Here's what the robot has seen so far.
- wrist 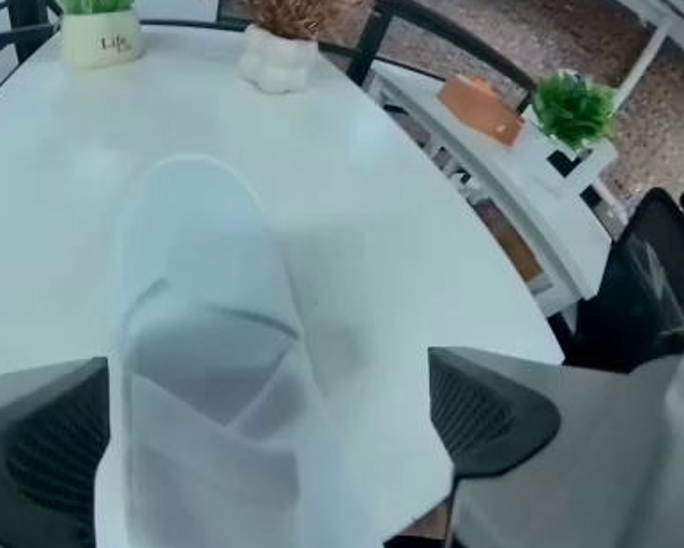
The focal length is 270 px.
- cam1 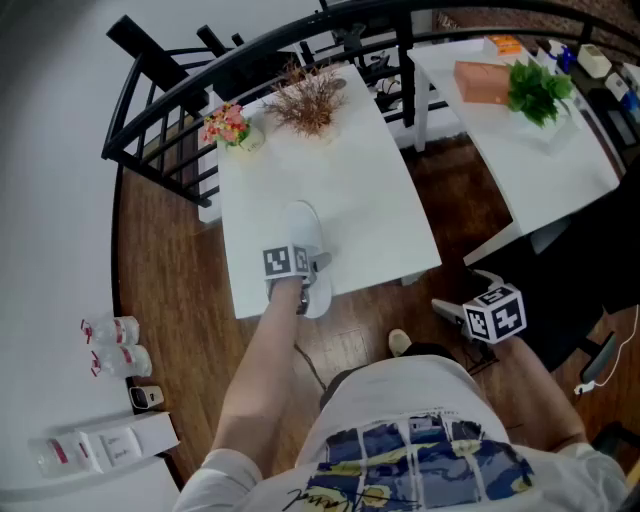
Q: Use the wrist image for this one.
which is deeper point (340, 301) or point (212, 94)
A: Point (212, 94).
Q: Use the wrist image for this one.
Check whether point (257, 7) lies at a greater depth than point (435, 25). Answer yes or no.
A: No.
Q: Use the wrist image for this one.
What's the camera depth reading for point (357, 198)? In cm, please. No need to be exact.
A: Approx. 25 cm.
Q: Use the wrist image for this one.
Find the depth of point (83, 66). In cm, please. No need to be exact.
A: Approx. 18 cm.
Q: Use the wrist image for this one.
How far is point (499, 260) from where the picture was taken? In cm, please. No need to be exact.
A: Approx. 31 cm.
